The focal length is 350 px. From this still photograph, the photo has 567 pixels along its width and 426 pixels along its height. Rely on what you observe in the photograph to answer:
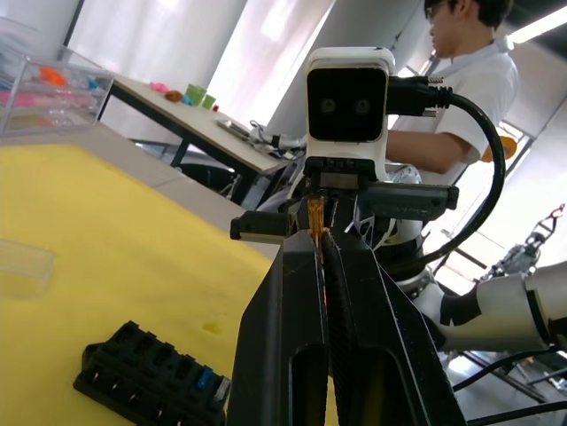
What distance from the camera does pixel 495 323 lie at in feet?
1.03

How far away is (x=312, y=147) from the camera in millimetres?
206

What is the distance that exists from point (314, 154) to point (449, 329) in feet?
0.81

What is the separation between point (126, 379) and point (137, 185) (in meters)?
0.39

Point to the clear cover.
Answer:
(19, 269)

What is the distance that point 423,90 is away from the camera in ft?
0.60

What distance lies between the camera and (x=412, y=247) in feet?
1.07

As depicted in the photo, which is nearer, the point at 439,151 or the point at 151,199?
the point at 151,199

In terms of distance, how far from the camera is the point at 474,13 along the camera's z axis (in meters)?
0.93

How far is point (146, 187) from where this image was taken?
1.853ft

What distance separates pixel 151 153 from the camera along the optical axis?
792mm

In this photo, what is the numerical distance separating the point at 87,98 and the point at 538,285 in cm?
76.0

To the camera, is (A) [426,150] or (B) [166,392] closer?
(B) [166,392]

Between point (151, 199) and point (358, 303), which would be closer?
point (358, 303)

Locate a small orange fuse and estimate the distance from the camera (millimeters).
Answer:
(316, 217), 106 millimeters

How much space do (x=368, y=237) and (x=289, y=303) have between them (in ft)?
0.45

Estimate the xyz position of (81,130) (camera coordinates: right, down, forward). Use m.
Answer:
(-0.398, -0.162, 0.691)

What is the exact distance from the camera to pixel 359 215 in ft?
0.60

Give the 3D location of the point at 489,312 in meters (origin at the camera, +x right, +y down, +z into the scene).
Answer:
(0.196, 0.095, 0.318)
